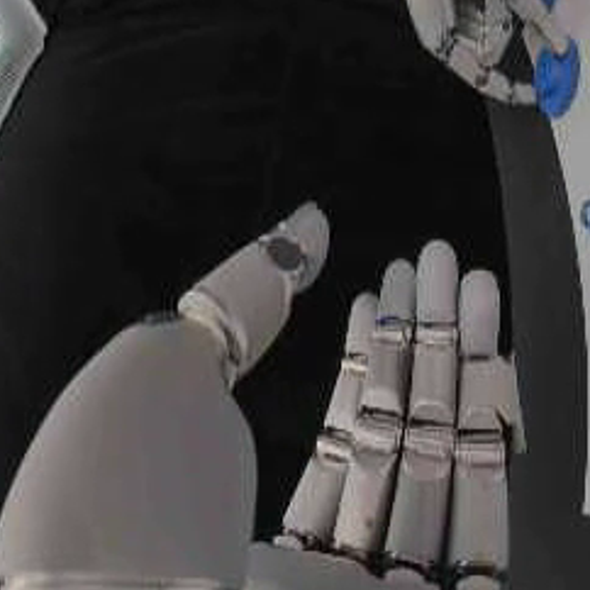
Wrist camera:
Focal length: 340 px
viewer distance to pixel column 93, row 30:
1063 millimeters
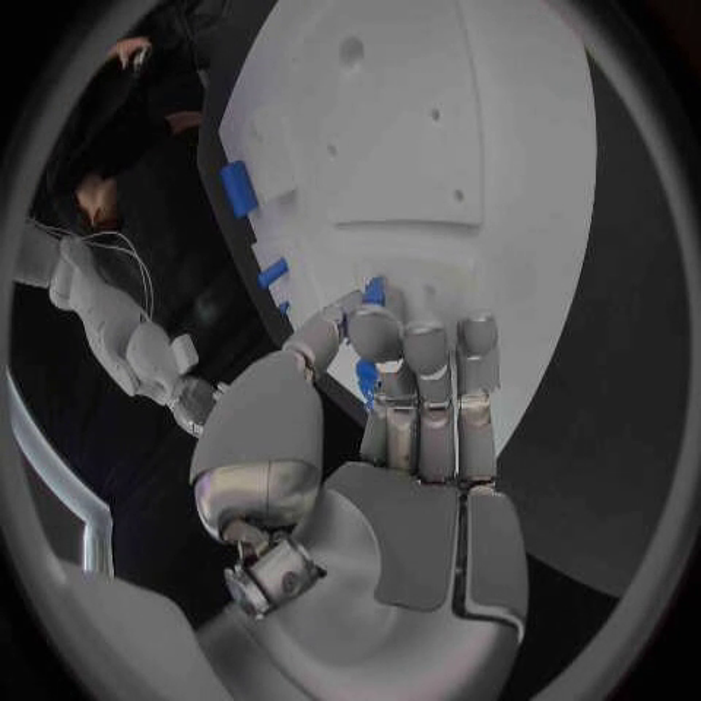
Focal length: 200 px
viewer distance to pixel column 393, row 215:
103 millimeters
